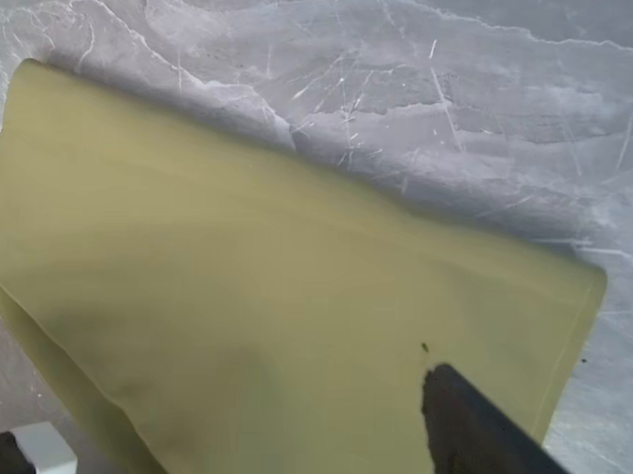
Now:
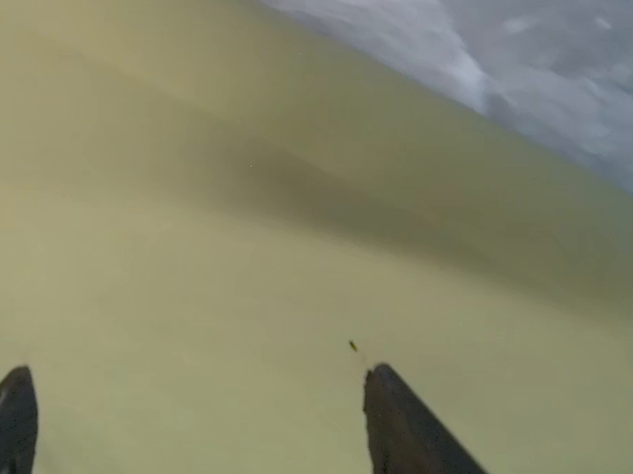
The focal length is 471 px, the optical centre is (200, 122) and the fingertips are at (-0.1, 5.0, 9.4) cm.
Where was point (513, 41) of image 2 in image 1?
[299, 102]
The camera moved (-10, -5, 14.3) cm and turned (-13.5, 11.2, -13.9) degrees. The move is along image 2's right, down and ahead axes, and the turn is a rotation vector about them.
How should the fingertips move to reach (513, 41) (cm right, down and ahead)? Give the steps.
Match in image 1: (299, 102)
Lens distortion: small
Corrected for the turn = (299, 102) rotated by (13.5, -11.2, 13.9) degrees = (223, 4)
Parallax in x = 223 - 513 = -290 px
Pixels from centre = 223 - 200 = 23 px
Depth = (focal length · move right - pixels from centre · move ahead) / parallax = (471 · (-10) - 23 · 14.3) / (-290) = (-4710 - 328.9) / (-290) = -5038.9 / (-290) = 17.4 cm
Right of the camera ≈ 11.6 cm
Down from the camera ≈ -2.8 cm
Offset = (right, down, depth) - fingertips = (11.6, -2.8, 17.4) - (-0.1, 5.0, 9.4) = (11.7, -7.8, 8.0) cm
Between the fingers? no
